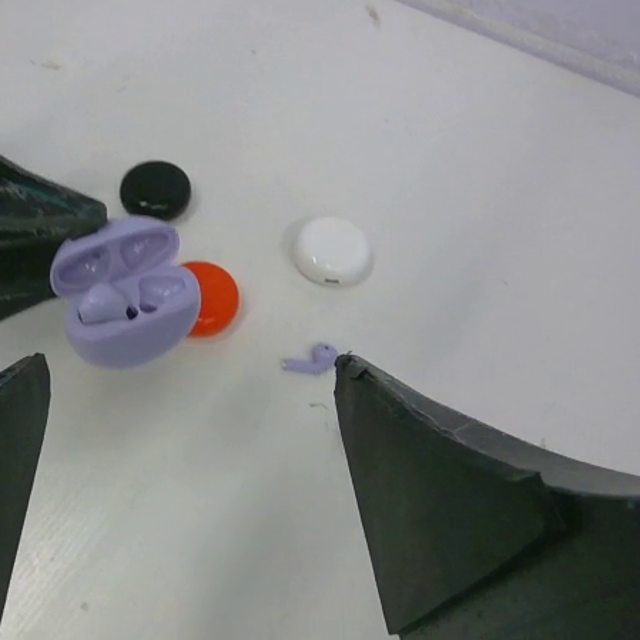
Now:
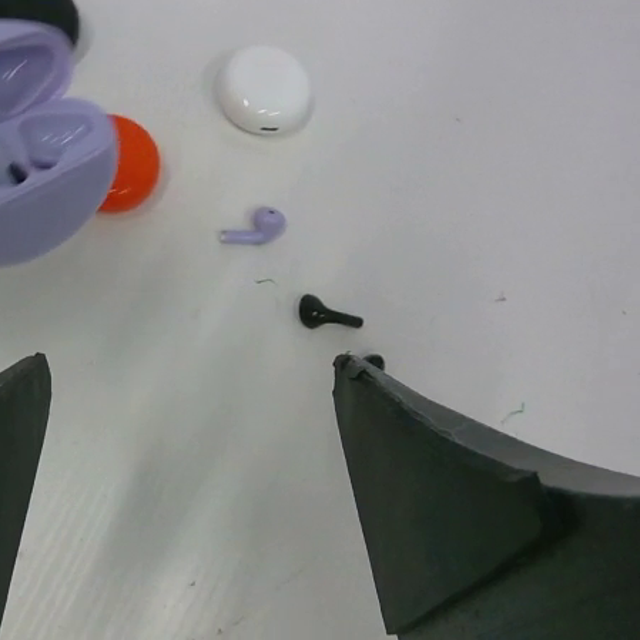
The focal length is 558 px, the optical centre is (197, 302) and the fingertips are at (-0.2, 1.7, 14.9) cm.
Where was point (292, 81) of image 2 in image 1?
[354, 246]
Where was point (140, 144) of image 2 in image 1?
[224, 287]
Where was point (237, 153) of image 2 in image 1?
[304, 298]
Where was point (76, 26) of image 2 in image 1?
[188, 195]
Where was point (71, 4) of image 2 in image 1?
[186, 180]
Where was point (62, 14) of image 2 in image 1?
[178, 188]
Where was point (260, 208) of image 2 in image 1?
[318, 343]
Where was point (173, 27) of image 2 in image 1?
[263, 199]
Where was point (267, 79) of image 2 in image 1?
[333, 243]
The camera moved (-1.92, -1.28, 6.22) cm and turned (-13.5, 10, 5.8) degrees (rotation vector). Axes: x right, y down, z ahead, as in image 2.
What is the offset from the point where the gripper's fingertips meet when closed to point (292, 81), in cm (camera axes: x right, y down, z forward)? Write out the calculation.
In image 1: (354, 246)
Lens distortion: small
With the camera's turn undone = (354, 246) rotated by (13.5, -10, -5.8) degrees = (245, 100)
Shift in x = 245 − 292 = -47 px
Pixels from centre = 245 − 197 = 48 px
Depth = (focal length × move right − pixels from centre × move ahead) ÷ shift = (558 × (-1.92) − 48 × 6.22) ÷ (-47) = (-1071.36 − 298.56) ÷ (-47) = -1369.92 ÷ (-47) = 29.1 cm
Right of the camera = (x − centre x) × depth ÷ focal length = (292 − 197) × 29.1 ÷ 558 = 5.0 cm
Down from the camera = (y − centre y) × depth ÷ focal length = (81 − 302) × 29.1 ÷ 558 = -11.5 cm
From the fingertips = (right, down, depth) − fingertips = (5.0, -11.5, 29.1) − (-0.2, 1.7, 14.9) = (5.2, -13.2, 14.2) cm
Between the fingers? no
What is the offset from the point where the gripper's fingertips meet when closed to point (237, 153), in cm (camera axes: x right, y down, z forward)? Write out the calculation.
In image 1: (304, 298)
Lens distortion: small
With the camera's turn undone = (304, 298) rotated by (13.5, -10, -5.8) degrees = (199, 159)
Shift in x = 199 − 237 = -38 px
Pixels from centre = 199 − 197 = 2 px
Depth = (focal length × move right − pixels from centre × move ahead) ÷ shift = (558 × (-1.92) − 2 × 6.22) ÷ (-38) = (-1071.36 − 12.44) ÷ (-38) = -1083.8 ÷ (-38) = 28.5 cm
Right of the camera = (x − centre x) × depth ÷ focal length = (237 − 197) × 28.5 ÷ 558 = 2.0 cm
Down from the camera = (y − centre y) × depth ÷ focal length = (153 − 302) × 28.5 ÷ 558 = -7.6 cm
From the fingertips = (right, down, depth) − fingertips = (2.0, -7.6, 28.5) − (-0.2, 1.7, 14.9) = (2.2, -9.3, 13.6) cm
Between the fingers? no
